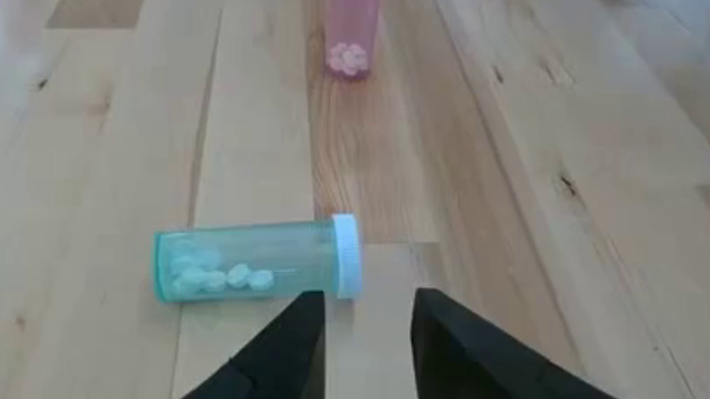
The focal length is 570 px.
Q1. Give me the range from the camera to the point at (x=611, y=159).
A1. 25.2 centimetres.

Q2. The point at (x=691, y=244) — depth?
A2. 22.3 centimetres.

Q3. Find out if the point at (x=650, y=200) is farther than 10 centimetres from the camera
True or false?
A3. True.

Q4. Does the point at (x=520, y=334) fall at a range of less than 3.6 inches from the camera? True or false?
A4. False.

